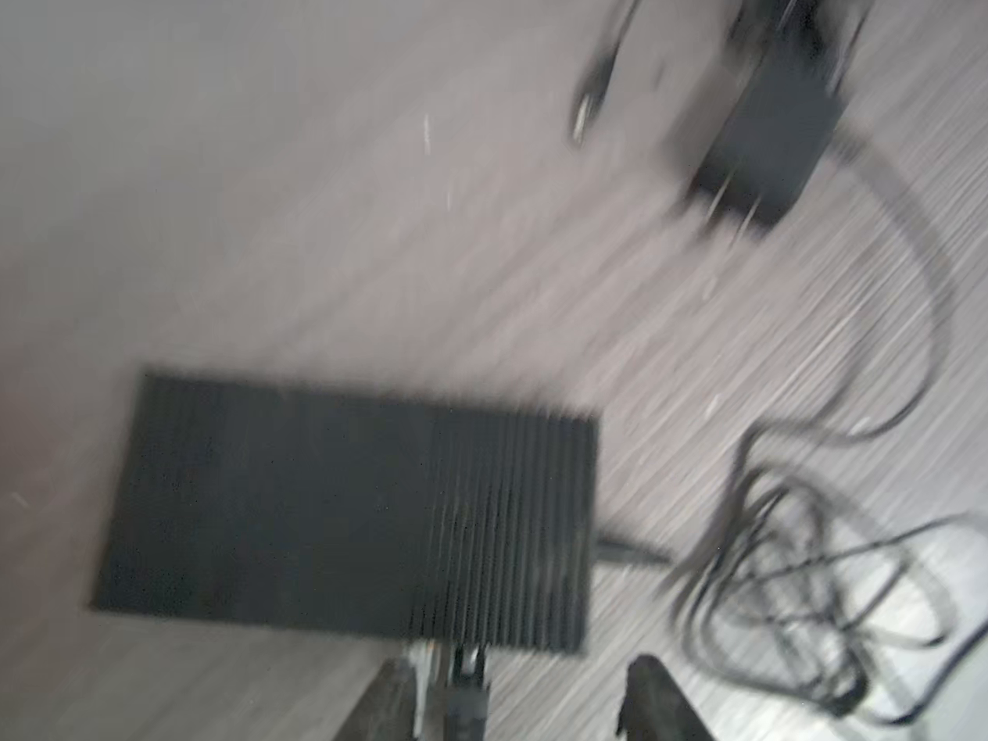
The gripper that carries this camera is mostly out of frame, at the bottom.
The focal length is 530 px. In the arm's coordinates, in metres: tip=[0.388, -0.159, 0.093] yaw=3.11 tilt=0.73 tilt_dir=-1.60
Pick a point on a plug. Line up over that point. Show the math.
Plug: pixel (464, 705)
Going straight down, the gripper lands at: (511, 643)
Gap right in the image ≈ -0.013 m
Gap up in the image ≈ -0.017 m
Image right, in the arm's axes = (cos(yaw), sin(yaw)) = (cos(3.11), sin(3.11)) = (-1.000, 0.032)
Image up, in the arm's axes = (-sin(yaw), cos(yaw)) = (-0.032, -1.000)
Move = gap right · image right + gap up · image up = -0.013 · (-1.000, 0.032) + (-0.017) · (-0.032, -1.000) = (0.014, 0.017) m
Goal = tip + move = (0.388, -0.159) + (0.014, 0.017) = (0.402, -0.142) m
Distance to move = √(0.014² + 0.017²) = 0.022 m
Lined up to begin with (within 0.02 m)? 0.022 ≥ 0.02, so no
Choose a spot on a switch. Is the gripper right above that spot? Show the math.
Switch: pixel (349, 511)
Going straight down, the gripper lands at: (511, 643)
Gap right in the image ≈ -0.046 m
Gap up in the image ≈ 0.033 m
Image right, in the arm's axes = (cos(yaw), sin(yaw)) = (cos(3.11), sin(3.11)) = (-1.000, 0.032)
Image up, in the arm's axes = (-sin(yaw), cos(yaw)) = (-0.032, -1.000)
Move = gap right · image right + gap up · image up = -0.046 · (-1.000, 0.032) + 0.033 · (-0.032, -1.000) = (0.045, -0.034) m
Goal = tip + move = (0.388, -0.159) + (0.045, -0.034) = (0.433, -0.193) m
Distance to move = √(0.045² + (-0.034)²) = 0.056 m
Lined up (within 0.02 m)? 0.056 ≥ 0.02, so no
